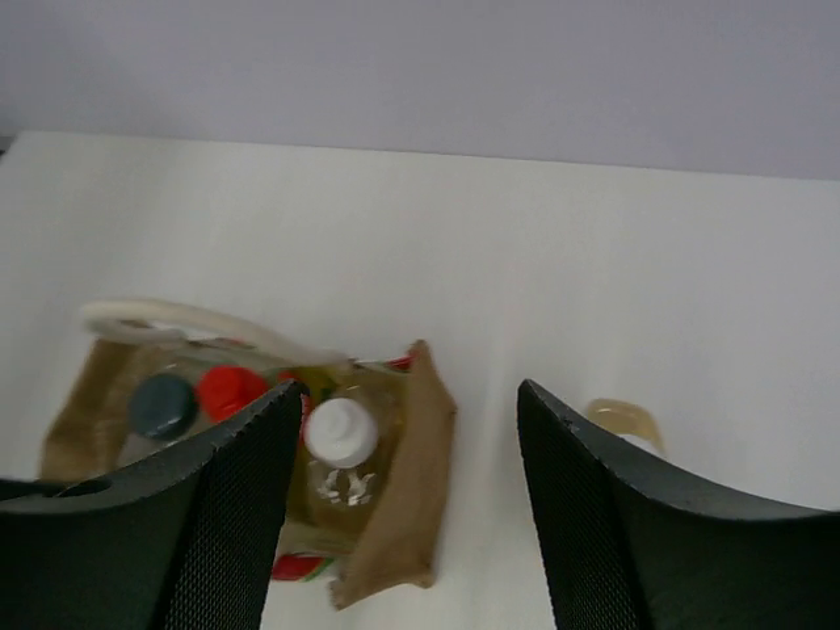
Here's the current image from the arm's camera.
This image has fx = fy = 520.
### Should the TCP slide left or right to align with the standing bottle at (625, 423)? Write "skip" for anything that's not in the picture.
Confirmed: right.

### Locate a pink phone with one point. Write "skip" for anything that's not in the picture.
skip

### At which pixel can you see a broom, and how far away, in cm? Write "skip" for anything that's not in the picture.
skip

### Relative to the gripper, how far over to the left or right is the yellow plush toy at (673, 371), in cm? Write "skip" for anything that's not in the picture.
skip

